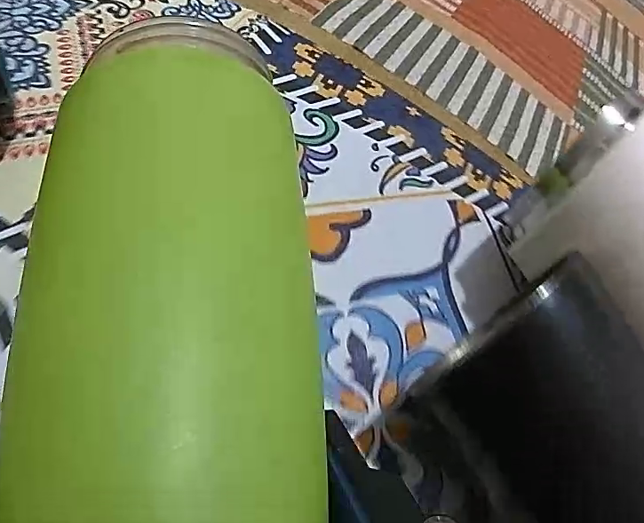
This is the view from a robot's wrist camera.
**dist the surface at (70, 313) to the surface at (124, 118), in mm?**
Around 43 mm, point to point.

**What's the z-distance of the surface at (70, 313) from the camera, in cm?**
About 8 cm.

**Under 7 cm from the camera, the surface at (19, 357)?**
No.

